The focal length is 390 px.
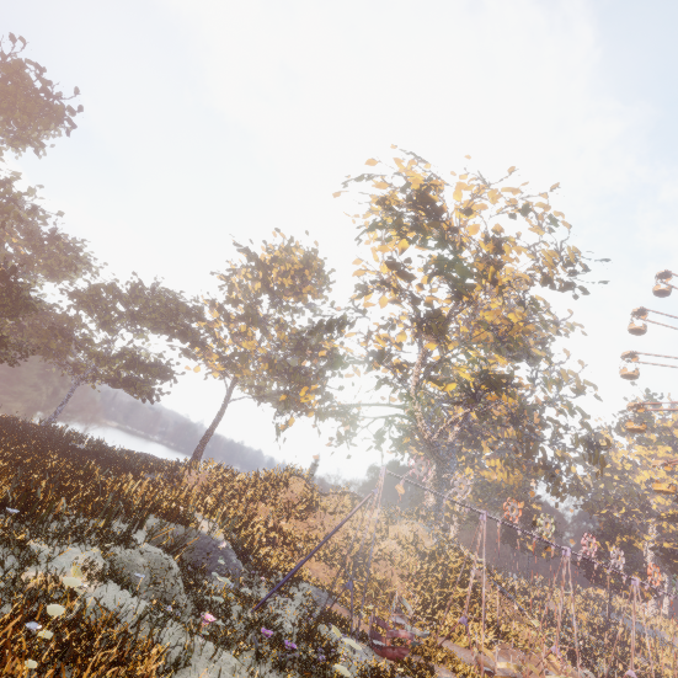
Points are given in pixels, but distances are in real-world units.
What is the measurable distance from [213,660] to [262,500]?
878 inches

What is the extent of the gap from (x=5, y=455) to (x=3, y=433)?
21.7ft

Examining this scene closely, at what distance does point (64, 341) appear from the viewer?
39617mm

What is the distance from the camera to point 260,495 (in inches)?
1164

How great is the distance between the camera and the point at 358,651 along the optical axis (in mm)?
14425

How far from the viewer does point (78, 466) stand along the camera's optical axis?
19.7 meters

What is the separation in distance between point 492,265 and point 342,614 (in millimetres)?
21070

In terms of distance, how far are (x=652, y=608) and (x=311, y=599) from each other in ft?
266

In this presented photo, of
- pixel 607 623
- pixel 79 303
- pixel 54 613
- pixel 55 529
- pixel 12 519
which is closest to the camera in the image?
pixel 54 613

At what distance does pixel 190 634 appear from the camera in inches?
317

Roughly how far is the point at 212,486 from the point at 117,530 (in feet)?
61.3

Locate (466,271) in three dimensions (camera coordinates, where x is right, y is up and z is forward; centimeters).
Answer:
(857, 457, 2580)

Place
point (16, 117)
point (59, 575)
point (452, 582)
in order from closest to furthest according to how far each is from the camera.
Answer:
point (59, 575) → point (452, 582) → point (16, 117)

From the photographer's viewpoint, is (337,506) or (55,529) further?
(337,506)

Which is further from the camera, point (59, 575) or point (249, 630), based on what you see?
point (249, 630)

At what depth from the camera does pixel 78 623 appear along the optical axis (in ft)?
21.5

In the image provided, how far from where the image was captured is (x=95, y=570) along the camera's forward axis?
9540mm

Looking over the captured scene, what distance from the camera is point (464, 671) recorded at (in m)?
16.3

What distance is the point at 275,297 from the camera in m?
51.7

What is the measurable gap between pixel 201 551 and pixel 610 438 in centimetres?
8680

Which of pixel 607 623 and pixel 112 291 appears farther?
pixel 607 623

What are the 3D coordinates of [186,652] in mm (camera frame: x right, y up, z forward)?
(-2566, -5290, 6994)

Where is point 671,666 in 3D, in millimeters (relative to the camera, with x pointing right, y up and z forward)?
(32233, -31541, 38645)
